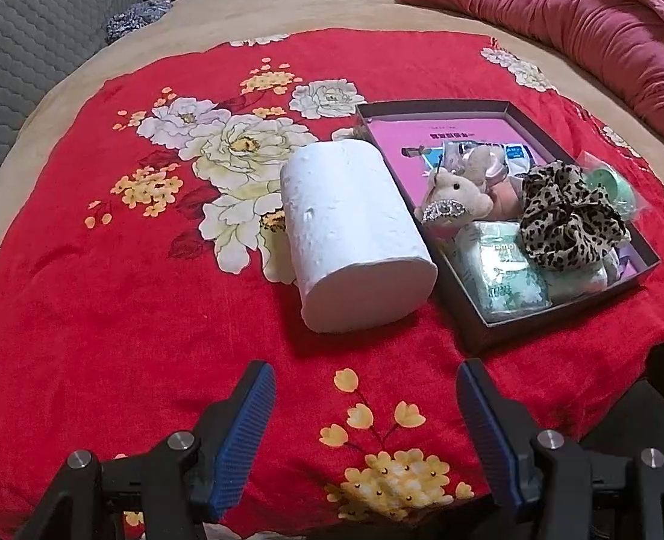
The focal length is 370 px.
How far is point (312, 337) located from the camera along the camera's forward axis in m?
0.26

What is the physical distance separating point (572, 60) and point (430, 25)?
39.3 centimetres

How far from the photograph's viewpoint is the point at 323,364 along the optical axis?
24.4 centimetres

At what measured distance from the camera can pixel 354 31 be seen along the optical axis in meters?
0.65

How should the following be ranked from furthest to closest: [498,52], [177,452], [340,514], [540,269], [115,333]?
[498,52]
[115,333]
[540,269]
[340,514]
[177,452]

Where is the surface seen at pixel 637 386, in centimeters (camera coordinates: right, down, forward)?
(24.7, 9.7, 21.4)

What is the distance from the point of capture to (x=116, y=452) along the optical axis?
202 millimetres

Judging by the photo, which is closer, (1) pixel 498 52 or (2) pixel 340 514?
(2) pixel 340 514

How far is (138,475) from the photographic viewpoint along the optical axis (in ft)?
0.23

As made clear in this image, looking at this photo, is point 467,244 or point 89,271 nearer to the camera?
point 467,244

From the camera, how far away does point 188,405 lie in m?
0.23

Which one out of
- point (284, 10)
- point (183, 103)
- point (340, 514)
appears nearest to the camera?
point (340, 514)

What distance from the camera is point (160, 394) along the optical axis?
0.23 metres

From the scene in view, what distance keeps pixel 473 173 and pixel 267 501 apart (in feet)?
0.89

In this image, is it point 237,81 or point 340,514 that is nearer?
point 340,514

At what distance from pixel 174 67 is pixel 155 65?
56mm

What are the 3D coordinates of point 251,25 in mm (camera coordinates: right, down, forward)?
(-222, -623, 785)

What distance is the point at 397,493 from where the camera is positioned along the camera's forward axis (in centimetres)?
19.9

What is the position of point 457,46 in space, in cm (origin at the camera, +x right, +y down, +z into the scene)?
(24.8, -46.6, 63.4)

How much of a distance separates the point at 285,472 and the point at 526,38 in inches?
45.07

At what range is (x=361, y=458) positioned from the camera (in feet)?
0.68

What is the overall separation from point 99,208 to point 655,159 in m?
0.81

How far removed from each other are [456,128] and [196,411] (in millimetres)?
416
